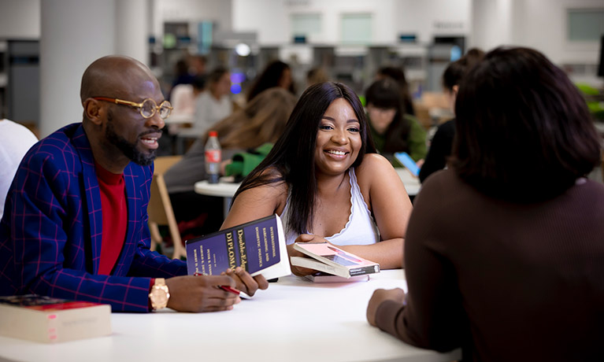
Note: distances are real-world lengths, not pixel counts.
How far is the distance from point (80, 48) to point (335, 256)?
3318 millimetres

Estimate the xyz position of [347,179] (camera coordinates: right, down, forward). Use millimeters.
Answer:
(155, -4, 2289)

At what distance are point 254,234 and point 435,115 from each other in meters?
8.03

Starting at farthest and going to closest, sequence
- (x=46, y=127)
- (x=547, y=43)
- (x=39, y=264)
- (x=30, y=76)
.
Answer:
(x=547, y=43) → (x=30, y=76) → (x=46, y=127) → (x=39, y=264)

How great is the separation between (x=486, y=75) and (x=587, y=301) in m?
0.43

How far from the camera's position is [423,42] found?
1521 cm

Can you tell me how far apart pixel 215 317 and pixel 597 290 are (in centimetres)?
79

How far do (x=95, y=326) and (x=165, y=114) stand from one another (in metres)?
0.54

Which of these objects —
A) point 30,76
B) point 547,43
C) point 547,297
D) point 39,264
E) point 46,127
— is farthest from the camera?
point 547,43

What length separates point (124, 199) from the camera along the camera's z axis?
5.61 ft

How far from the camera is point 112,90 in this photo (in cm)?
157

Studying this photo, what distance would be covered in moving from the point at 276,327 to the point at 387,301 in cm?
24

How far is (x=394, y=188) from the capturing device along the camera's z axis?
2.23 meters

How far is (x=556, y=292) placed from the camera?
117 centimetres

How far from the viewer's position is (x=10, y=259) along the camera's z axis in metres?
1.57

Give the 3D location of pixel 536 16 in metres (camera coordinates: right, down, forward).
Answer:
(4.76, -3.33, 13.69)

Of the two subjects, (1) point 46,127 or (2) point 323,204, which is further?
(1) point 46,127

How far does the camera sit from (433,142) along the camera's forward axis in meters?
3.81

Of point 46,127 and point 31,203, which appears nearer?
point 31,203

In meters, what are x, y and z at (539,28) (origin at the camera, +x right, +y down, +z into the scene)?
(4.80, -3.09, 13.67)

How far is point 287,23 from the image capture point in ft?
51.6

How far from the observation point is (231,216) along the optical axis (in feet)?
7.04

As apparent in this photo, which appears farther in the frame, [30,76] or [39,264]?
[30,76]
